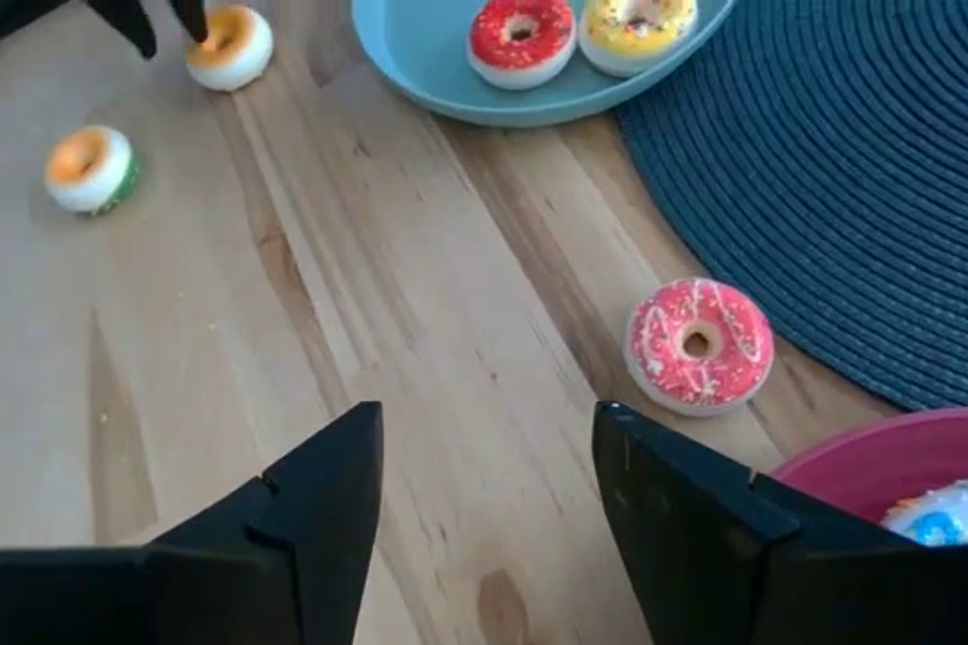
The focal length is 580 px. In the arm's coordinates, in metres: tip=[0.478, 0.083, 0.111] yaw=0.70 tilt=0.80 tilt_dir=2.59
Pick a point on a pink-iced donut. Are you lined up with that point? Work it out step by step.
Pink-iced donut: at (700, 344)
Where the gripper would land if lowered vertically: (560, 490)
Gap right in the image ≈ 0.052 m
Gap up in the image ≈ 0.046 m
Image right, in the arm's axes = (cos(yaw), sin(yaw)) = (cos(0.70), sin(0.70)) = (0.765, 0.644)
Image up, in the arm's axes = (-sin(yaw), cos(yaw)) = (-0.644, 0.765)
Move = gap right × image right + gap up × image up = 0.052 × (0.765, 0.644) + 0.046 × (-0.644, 0.765) = (0.010, 0.069) m
Target = tip + move = (0.478, 0.083) + (0.010, 0.069) = (0.488, 0.152) m
Length of the move = √(0.010² + 0.069²) = 0.070 m
Lined up (within 0.02 m)? 0.070 ≥ 0.02, so no
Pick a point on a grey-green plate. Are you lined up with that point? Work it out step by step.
Grey-green plate: at (449, 94)
Where the gripper would land if lowered vertically: (560, 490)
Gap right in the image ≈ -0.038 m
Gap up in the image ≈ 0.182 m
Image right, in the arm's axes = (cos(yaw), sin(yaw)) = (cos(0.70), sin(0.70)) = (0.765, 0.644)
Image up, in the arm's axes = (-sin(yaw), cos(yaw)) = (-0.644, 0.765)
Move = gap right × image right + gap up × image up = -0.038 × (0.765, 0.644) + 0.182 × (-0.644, 0.765) = (-0.146, 0.115) m
Target = tip + move = (0.478, 0.083) + (-0.146, 0.115) = (0.332, 0.198) m
Length of the move = √((-0.146)² + 0.115²) = 0.186 m
Lined up (within 0.02 m)? 0.186 ≥ 0.02, so no
